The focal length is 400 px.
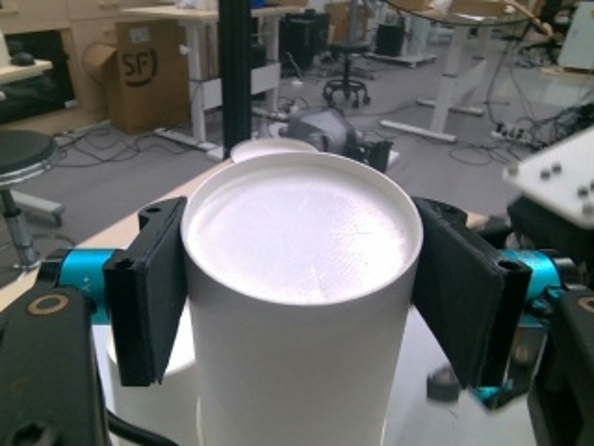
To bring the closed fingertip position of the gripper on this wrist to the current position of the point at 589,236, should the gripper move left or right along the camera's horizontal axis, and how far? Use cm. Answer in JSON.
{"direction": "right", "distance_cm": 14.2}

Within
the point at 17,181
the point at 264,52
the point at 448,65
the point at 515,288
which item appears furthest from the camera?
the point at 264,52

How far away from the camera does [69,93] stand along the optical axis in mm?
2461

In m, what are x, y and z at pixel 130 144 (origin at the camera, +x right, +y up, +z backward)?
(-1.003, 0.477, -2.352)

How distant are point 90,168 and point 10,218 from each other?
1.044 m

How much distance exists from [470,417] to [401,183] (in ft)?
6.255

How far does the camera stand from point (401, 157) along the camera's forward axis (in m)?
2.435

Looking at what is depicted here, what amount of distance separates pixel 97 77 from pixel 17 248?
1.707m

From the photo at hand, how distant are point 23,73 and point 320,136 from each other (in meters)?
1.275

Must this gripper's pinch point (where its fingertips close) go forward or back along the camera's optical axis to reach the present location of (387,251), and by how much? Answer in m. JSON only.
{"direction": "back", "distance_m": 0.025}

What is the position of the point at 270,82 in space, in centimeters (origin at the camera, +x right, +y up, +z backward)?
(-18.4, 94.0, -269.6)

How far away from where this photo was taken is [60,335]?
0.057 metres

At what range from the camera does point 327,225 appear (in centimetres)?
9.5

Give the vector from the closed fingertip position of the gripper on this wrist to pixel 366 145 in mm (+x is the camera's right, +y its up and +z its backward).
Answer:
(345, 394, -1946)

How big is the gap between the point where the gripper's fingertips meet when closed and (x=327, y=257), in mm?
28

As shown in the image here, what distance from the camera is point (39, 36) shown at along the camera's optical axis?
219.3 centimetres

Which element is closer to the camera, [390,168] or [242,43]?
[242,43]

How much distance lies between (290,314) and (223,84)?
1.446 meters

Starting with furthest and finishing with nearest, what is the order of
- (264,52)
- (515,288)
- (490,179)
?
1. (264,52)
2. (490,179)
3. (515,288)

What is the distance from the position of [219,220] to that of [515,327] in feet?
0.207

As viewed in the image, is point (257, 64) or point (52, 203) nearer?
point (52, 203)

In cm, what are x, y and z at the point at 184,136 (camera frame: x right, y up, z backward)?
(-69.1, 53.0, -242.4)

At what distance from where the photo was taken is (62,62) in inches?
92.23

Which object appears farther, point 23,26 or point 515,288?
point 23,26

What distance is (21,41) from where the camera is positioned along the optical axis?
2127mm

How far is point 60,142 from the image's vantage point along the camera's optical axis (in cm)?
232.8

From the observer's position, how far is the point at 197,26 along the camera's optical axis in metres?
2.008
